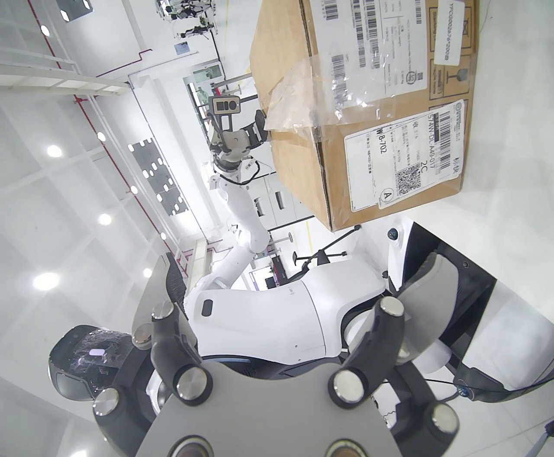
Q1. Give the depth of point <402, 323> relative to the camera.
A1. 0.071m.

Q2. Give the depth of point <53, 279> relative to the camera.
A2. 3.006m.

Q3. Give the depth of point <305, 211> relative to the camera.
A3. 1.378m.

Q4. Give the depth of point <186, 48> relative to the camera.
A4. 4.229m.

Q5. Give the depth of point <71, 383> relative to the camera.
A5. 0.467m.

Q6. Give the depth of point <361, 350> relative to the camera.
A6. 0.067m.

